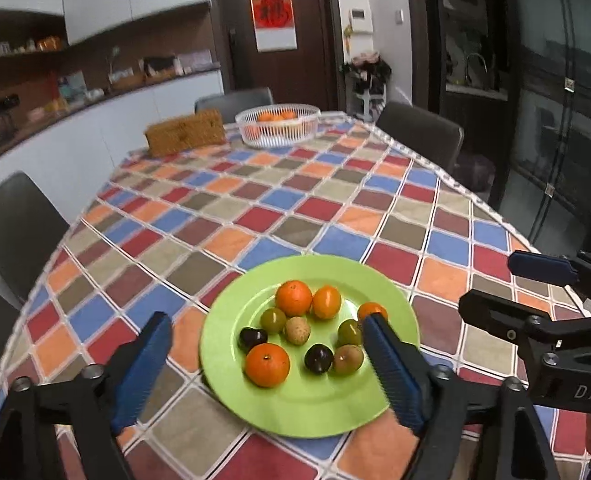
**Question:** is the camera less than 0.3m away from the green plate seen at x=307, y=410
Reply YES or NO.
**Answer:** YES

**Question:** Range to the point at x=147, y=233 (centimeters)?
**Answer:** Close to 45.7cm.

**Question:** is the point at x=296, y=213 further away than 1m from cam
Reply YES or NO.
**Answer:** NO

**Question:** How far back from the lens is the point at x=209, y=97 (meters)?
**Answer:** It's roughly 1.113m from the lens.

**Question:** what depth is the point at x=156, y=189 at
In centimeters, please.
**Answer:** I'd say 60.5cm.

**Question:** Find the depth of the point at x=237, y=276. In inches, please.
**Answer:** Looks like 14.2in.

